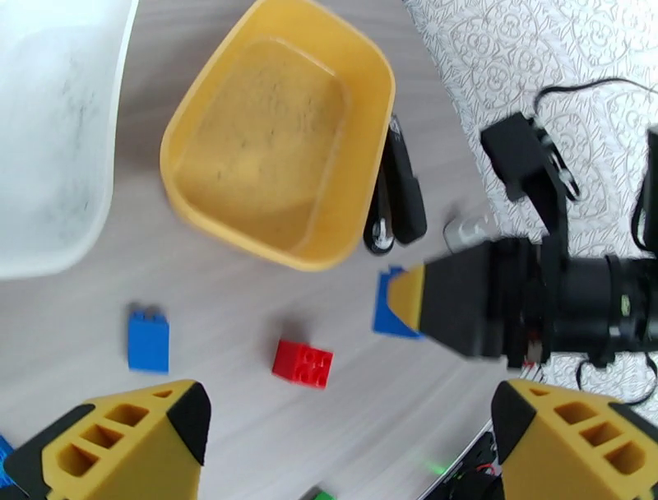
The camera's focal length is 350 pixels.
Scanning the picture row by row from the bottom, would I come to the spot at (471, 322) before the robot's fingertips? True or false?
False
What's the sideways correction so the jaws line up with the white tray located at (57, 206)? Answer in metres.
0.208 metres left
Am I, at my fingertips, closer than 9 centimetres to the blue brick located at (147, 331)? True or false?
False
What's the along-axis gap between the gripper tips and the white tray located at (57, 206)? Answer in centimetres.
12.1 centimetres
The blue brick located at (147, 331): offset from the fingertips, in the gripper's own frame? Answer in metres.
0.135 metres left, 0.064 metres down and 0.099 metres forward
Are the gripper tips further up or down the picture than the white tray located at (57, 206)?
Down
